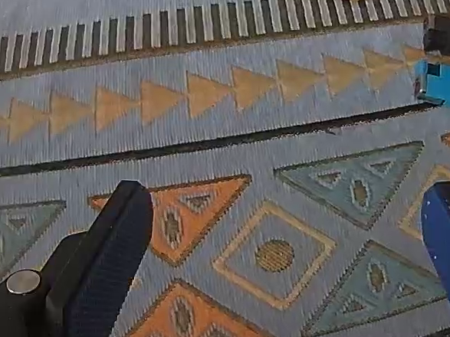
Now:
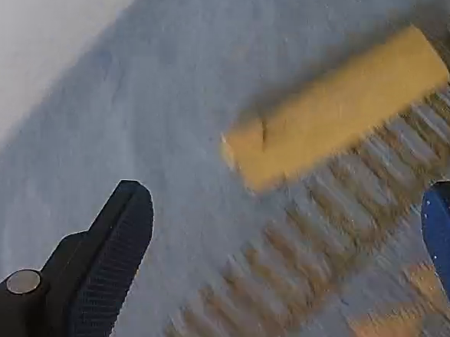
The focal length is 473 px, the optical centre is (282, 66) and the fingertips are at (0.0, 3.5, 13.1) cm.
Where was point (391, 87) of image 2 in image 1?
out of view
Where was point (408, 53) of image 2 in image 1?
out of view
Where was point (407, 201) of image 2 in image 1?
[302, 33]
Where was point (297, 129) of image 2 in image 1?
out of view
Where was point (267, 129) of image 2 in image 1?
out of view
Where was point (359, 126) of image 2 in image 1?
out of view
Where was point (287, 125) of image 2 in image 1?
out of view
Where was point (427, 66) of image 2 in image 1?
out of view
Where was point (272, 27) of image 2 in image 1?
out of view
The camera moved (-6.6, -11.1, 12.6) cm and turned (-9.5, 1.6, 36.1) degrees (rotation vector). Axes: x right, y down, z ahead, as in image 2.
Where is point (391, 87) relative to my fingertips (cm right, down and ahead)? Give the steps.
Match in image 1: out of view, so can't triangulate
Depth ≈ 15.5 cm
Right of the camera = (x − centre x) × depth ÷ focal length = (391 − 282) × 15.5 ÷ 473 = 3.6 cm
Down from the camera = (y − centre y) × depth ÷ focal length = (87 − 66) × 15.5 ÷ 473 = 0.7 cm
From the fingertips = (right, down, depth) − fingertips = (3.6, 0.7, 15.5) − (0.0, 3.5, 13.1) = (3.6, -2.8, 2.4) cm
Between the fingers? no
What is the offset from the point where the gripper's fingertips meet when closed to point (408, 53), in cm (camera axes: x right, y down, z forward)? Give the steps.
Match in image 1: out of view, so can't triangulate
Depth ≈ 15.7 cm
Right of the camera = (x − centre x) × depth ÷ focal length = (408 − 282) × 15.7 ÷ 473 = 4.2 cm
Down from the camera = (y − centre y) × depth ÷ focal length = (53 − 66) × 15.7 ÷ 473 = -0.4 cm
From the fingertips = (right, down, depth) − fingertips = (4.2, -0.4, 15.7) − (0.0, 3.5, 13.1) = (4.2, -3.9, 2.6) cm
Between the fingers? no
